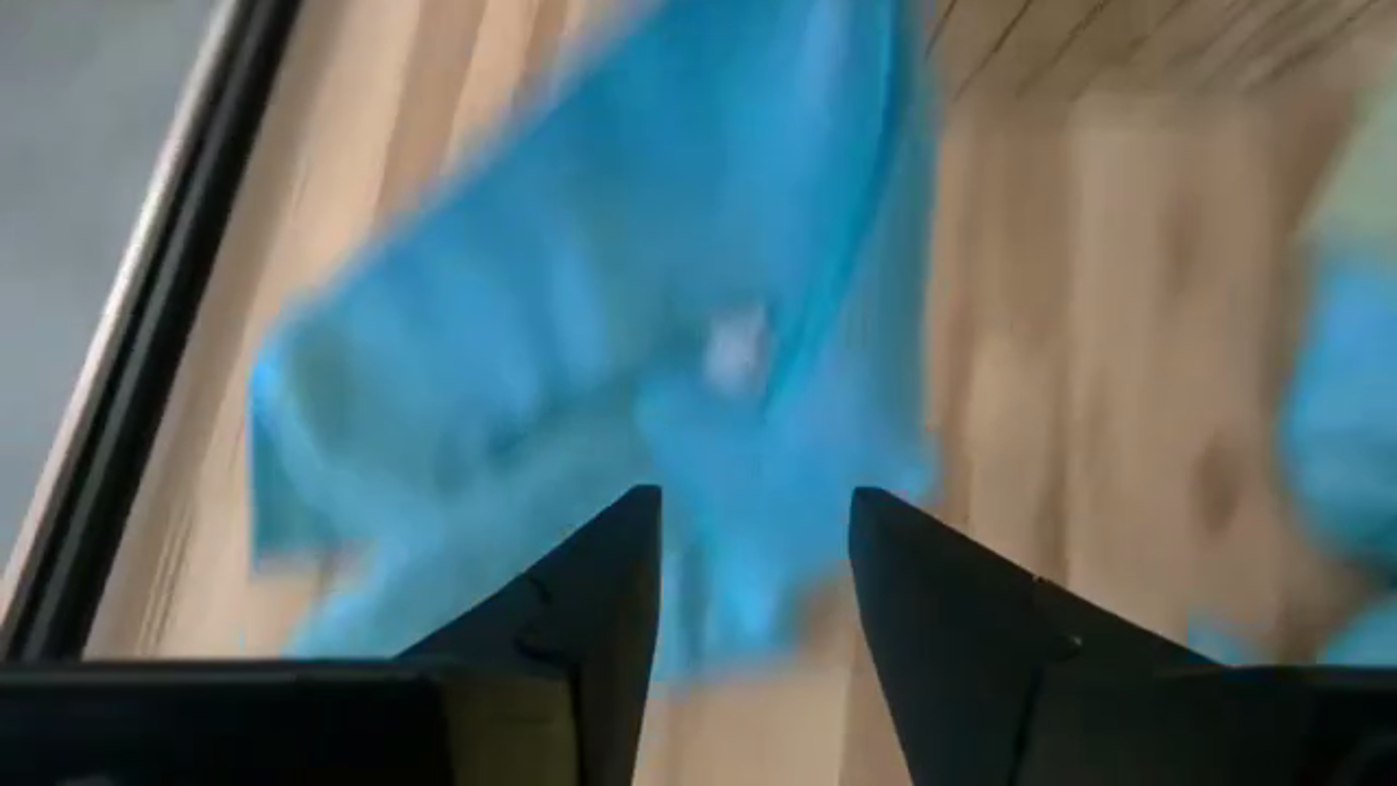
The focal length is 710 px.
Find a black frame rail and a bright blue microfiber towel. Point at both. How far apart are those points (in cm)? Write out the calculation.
Black frame rail: pixel (79, 527), depth ≈ 28.0 cm
Bright blue microfiber towel: pixel (627, 319), depth ≈ 30.1 cm
Difference in the image plane ≈ 23.3 cm
Depth difference = 30.1 - 28.0 = 2.1 cm
Total distance = √(difference in the image plane² + depth difference²) = √(23.3² + 2.1²) = 23.4 cm
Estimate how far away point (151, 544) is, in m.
0.288
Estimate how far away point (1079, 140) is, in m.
0.332
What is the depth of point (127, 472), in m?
0.292
